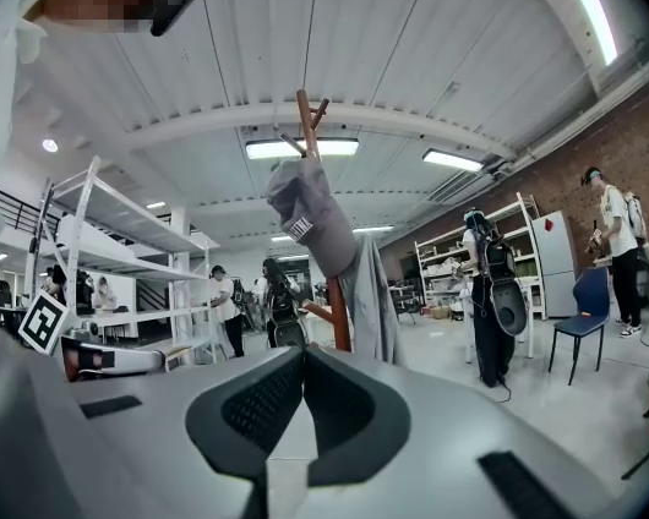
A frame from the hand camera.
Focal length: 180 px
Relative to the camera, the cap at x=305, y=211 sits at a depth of 33.9 centimeters.
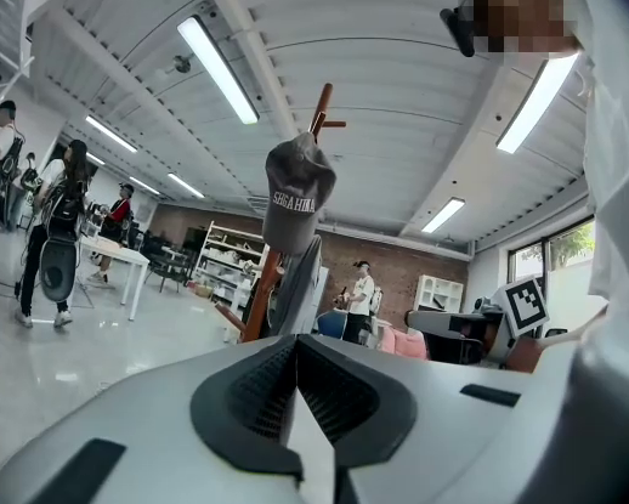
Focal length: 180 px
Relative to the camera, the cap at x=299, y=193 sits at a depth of 34.8 centimeters.
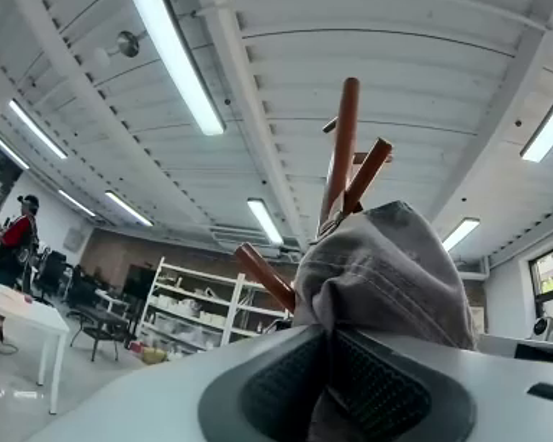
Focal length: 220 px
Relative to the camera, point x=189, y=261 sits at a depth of 501.0 centimeters.
